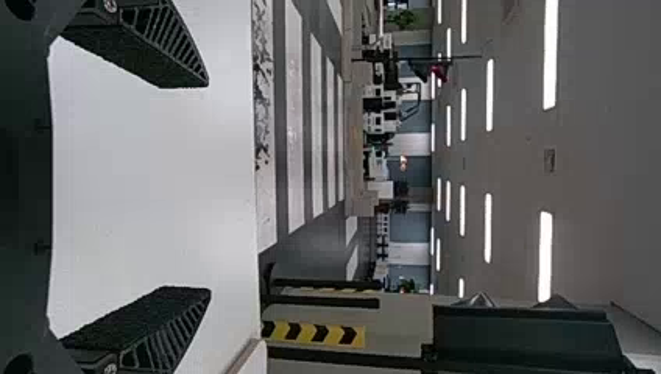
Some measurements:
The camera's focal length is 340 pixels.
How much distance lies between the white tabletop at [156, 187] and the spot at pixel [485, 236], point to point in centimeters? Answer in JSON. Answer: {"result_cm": 671}
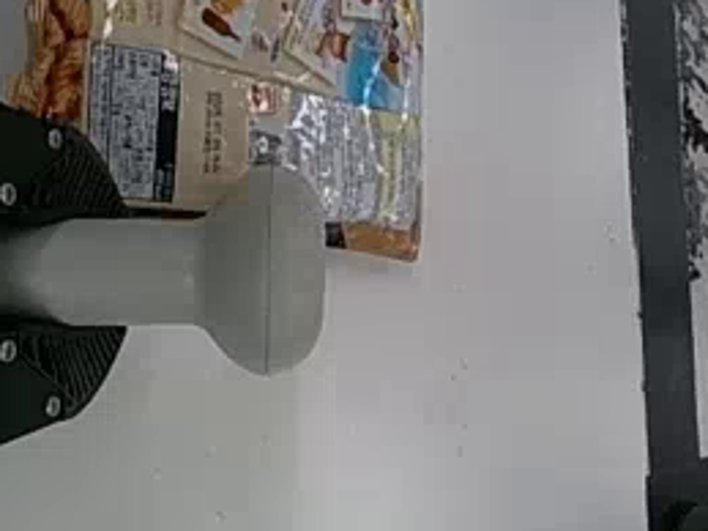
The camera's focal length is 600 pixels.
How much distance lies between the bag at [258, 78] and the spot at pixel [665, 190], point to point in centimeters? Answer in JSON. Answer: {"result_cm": 215}
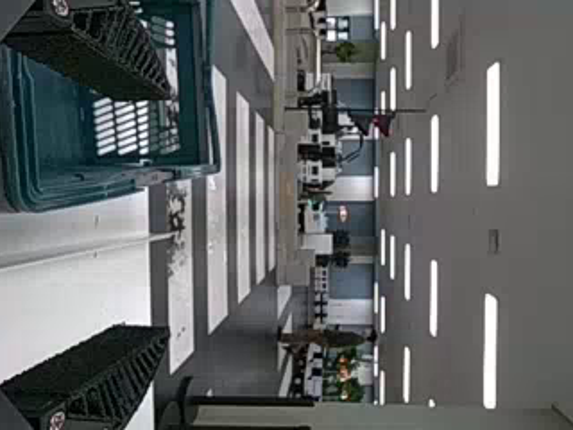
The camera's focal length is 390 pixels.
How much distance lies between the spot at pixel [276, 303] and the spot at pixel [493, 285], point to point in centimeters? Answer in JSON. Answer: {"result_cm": 372}
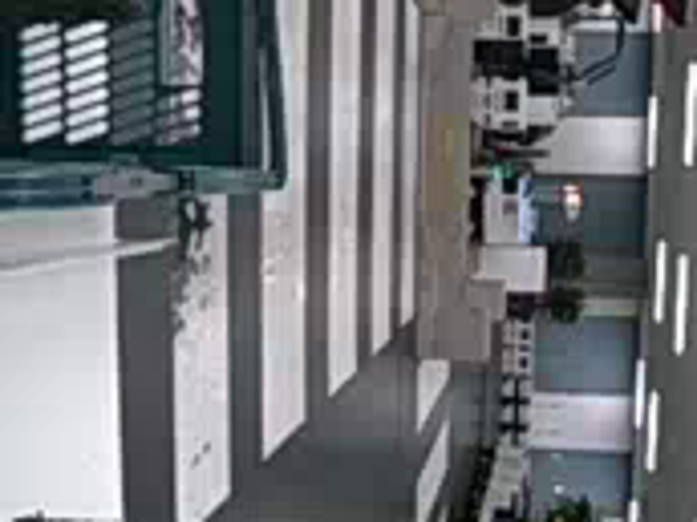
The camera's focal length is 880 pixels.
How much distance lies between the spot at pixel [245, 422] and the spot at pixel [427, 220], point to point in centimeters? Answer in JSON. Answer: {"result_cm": 398}
